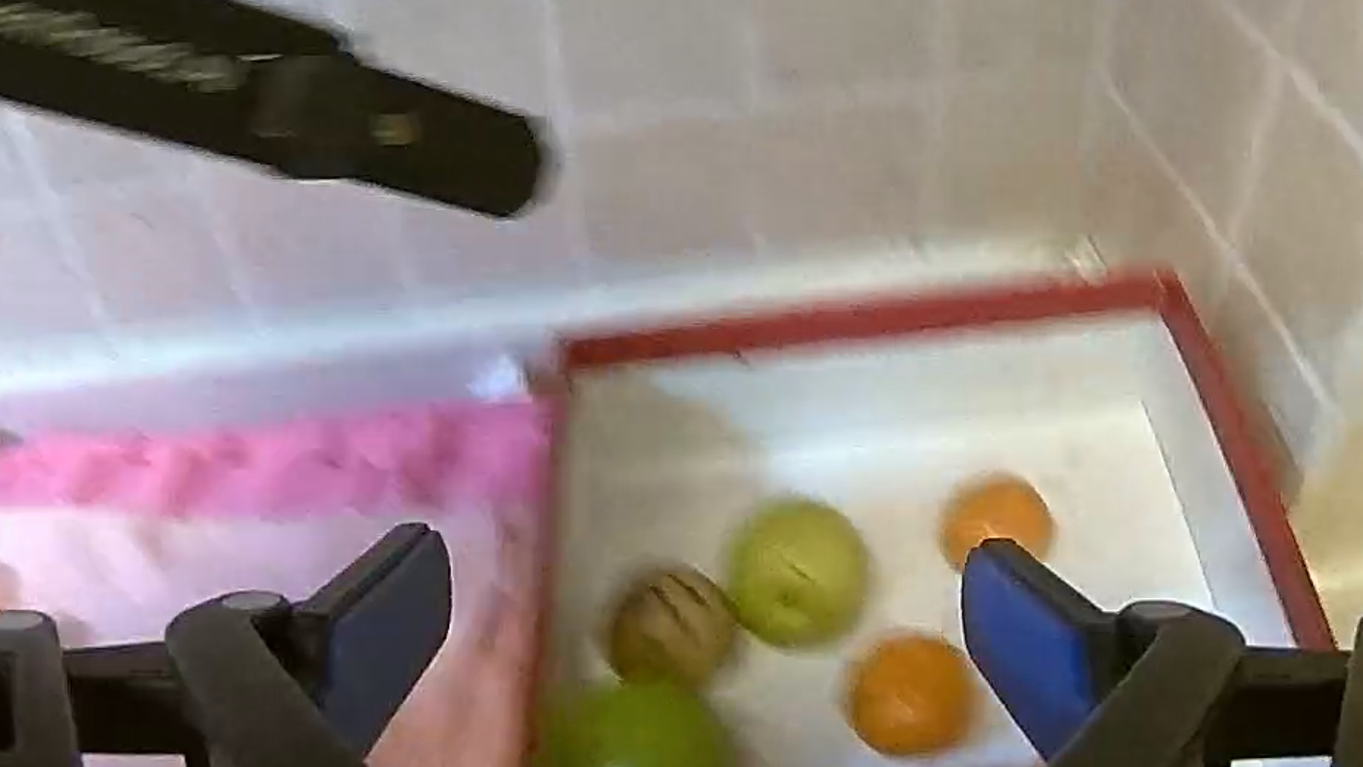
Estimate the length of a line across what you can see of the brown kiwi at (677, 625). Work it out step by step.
Real size: about 4.1 cm
Edges: (607, 617), (741, 633)
Size in pixels = sqrt((741 - 607)^2 + (633 - 617)^2) = 135 px
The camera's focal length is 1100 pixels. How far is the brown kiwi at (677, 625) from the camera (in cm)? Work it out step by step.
Depth = focal length * real size / size in pixels = 1100 * 4.1 / 135 = 33.4 cm
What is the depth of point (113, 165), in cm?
40.0
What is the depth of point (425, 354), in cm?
46.0
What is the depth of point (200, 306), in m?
0.448
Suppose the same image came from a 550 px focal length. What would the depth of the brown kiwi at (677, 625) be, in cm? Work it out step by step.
Depth = focal length * real size / size in pixels = 550 * 4.1 / 135 = 16.7 cm
